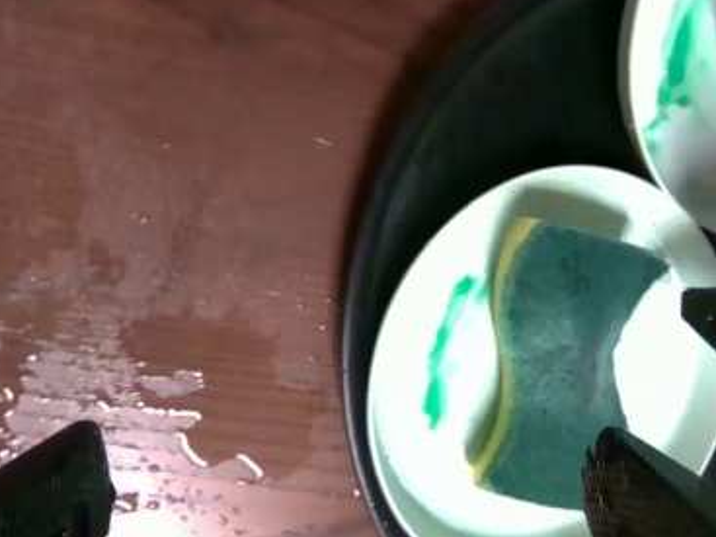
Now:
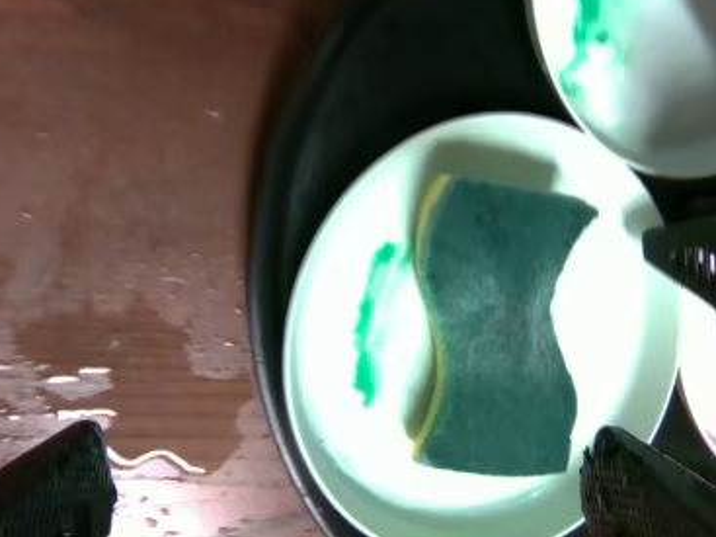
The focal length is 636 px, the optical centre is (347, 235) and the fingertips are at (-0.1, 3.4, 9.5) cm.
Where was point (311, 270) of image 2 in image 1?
[400, 296]
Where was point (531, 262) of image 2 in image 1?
[606, 308]
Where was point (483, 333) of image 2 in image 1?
[554, 370]
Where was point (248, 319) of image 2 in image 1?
[338, 335]
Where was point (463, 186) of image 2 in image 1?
[550, 231]
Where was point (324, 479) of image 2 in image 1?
[391, 493]
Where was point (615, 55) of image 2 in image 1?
[694, 119]
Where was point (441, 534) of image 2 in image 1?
out of view
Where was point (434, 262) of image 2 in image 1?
[516, 299]
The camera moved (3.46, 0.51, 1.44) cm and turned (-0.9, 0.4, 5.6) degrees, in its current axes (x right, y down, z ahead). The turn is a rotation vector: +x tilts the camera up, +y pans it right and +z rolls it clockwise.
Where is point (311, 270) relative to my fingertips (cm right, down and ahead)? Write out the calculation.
Same point in image 1: (400, 296)
Lens distortion: small
Without the rotation = (400, 296) rotated by (0.9, -0.4, -5.6) degrees = (401, 281)
Disparity in x = 401 - 311 = 90 px
Pixels from centre = 401 - 347 = 54 px
Depth = (focal length * move right - pixels from centre * move ahead) / disparity = (636 * 3.46 - 54 * 1.44) / 90 = (2200.56 - 77.76) / 90 = 2122.8 / 90 = 23.6 cm
Right of the camera = (x - centre x) * depth / focal length = (311 - 347) * 23.6 / 636 = -1.3 cm
Down from the camera = (y - centre y) * depth / focal length = (270 - 235) * 23.6 / 636 = 1.3 cm
From the fingertips = (right, down, depth) - fingertips = (-1.3, 1.3, 23.6) - (-0.1, 3.4, 9.5) = (-1.2, -2.1, 14.1) cm
If I closed now, would that point be between the fingertips? no
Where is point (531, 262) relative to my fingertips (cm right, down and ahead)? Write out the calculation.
Same point in image 1: (606, 308)
Lens distortion: small
Without the rotation = (606, 308) rotated by (0.9, -0.4, -5.6) degrees = (606, 272)
Disparity in x = 606 - 531 = 75 px
Pixels from centre = 606 - 347 = 259 px
Depth = (focal length * move right - pixels from centre * move ahead) / disparity = (636 * 3.46 - 259 * 1.44) / 75 = (2200.56 - 372.96) / 75 = 1827.6 / 75 = 24.4 cm
Right of the camera = (x - centre x) * depth / focal length = (531 - 347) * 24.4 / 636 = 7.1 cm
Down from the camera = (y - centre y) * depth / focal length = (262 - 235) * 24.4 / 636 = 1.0 cm
From the fingertips = (right, down, depth) - fingertips = (7.1, 1.0, 24.4) - (-0.1, 3.4, 9.5) = (7.2, -2.4, 14.9) cm
If I closed now, would that point be between the fingertips? no
